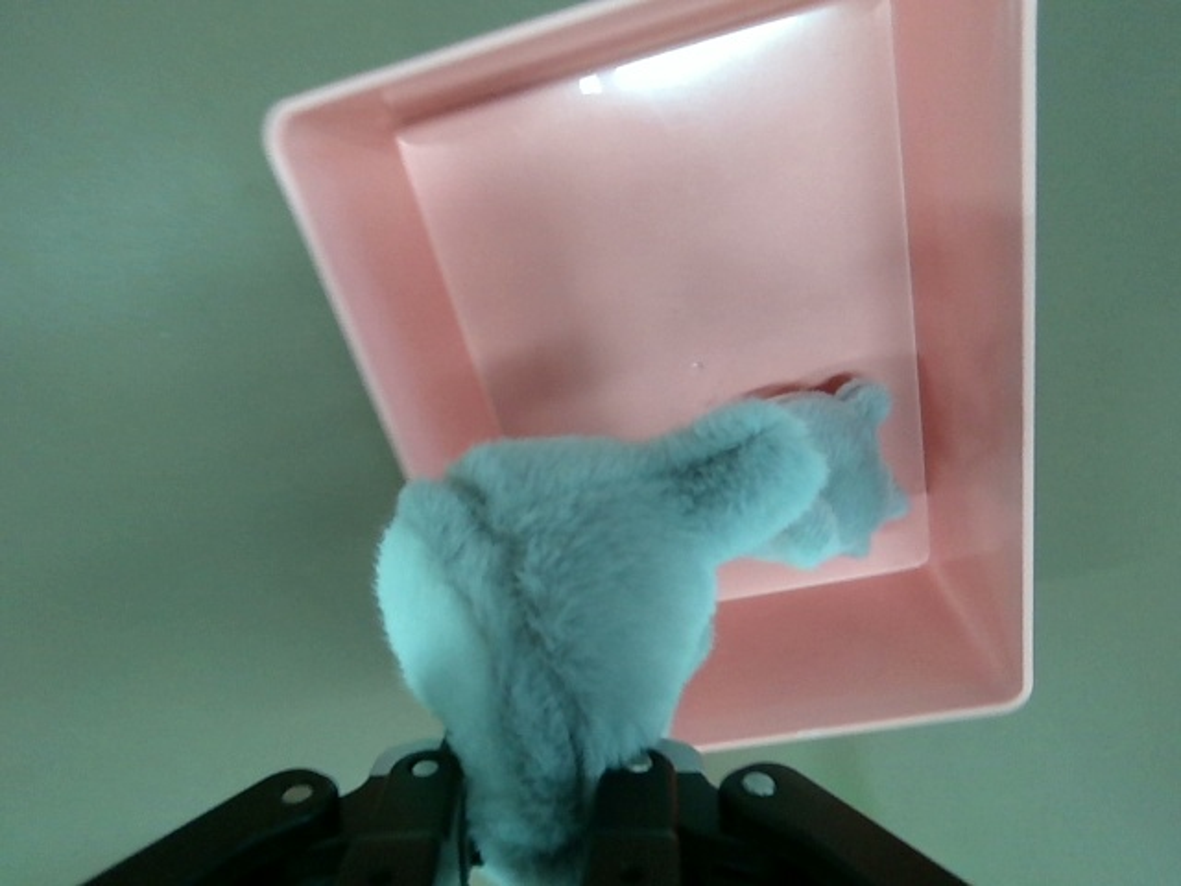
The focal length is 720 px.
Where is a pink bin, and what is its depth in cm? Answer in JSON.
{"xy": [958, 370], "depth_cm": 31.2}
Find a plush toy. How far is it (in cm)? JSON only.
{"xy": [572, 610], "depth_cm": 12.2}
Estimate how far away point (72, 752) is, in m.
0.536
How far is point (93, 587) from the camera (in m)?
0.460
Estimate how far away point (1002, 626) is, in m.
0.330
